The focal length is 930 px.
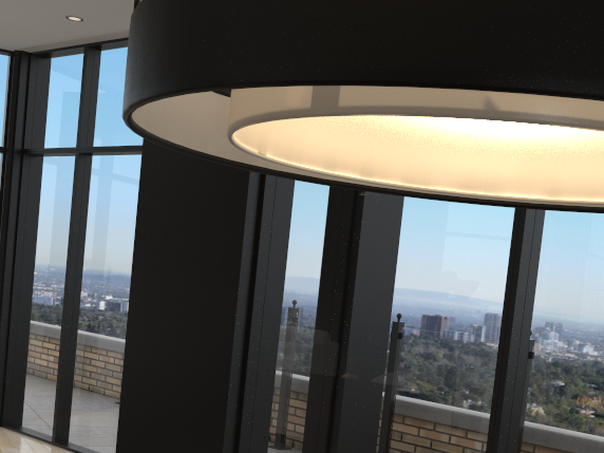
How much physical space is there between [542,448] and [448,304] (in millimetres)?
547

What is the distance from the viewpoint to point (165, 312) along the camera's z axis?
3.71m

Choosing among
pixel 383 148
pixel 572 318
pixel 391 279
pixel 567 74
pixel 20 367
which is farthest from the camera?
pixel 20 367

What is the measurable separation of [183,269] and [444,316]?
3.84ft

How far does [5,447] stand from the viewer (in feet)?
20.2

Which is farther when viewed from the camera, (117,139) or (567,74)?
(117,139)

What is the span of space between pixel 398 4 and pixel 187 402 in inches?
128

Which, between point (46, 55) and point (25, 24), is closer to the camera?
point (25, 24)

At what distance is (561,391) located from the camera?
263cm

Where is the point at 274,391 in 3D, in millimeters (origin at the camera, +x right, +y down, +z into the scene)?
(-105, 609, 3420)

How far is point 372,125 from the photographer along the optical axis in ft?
1.89

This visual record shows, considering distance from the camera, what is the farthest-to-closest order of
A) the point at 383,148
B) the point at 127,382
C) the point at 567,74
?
1. the point at 127,382
2. the point at 383,148
3. the point at 567,74

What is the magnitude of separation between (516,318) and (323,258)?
2.73ft

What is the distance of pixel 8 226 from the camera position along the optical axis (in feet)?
22.6

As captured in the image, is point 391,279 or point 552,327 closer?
point 552,327

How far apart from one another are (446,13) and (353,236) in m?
2.81

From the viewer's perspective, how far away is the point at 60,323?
21.4ft

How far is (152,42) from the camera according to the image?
56 cm

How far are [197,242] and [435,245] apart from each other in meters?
1.03

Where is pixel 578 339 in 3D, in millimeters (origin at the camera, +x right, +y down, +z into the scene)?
(787, 320, 2620)

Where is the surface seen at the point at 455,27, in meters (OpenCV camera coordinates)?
(0.07, -0.09, 0.44)

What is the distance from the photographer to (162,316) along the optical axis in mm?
3722

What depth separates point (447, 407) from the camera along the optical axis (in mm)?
2891
